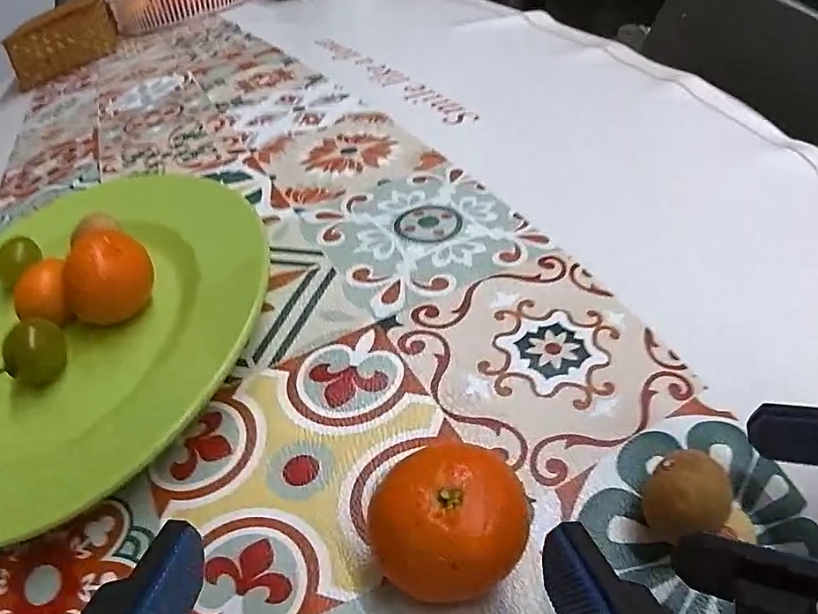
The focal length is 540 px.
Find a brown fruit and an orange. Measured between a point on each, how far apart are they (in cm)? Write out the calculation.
Brown fruit: pixel (687, 497), depth ≈ 12.5 cm
Orange: pixel (448, 520), depth ≈ 11.9 cm
Gap across the image ≈ 6.7 cm
Depth gap = 12.5 − 11.9 = 0.6 cm
Straight-line distance = √(gap across the image² + depth gap²) = √(6.7² + 0.6²) = 6.7 cm
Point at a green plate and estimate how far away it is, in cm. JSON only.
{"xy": [44, 492], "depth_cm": 15.2}
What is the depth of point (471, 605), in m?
0.137
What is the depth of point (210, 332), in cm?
18.8
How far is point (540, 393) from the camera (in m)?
0.179
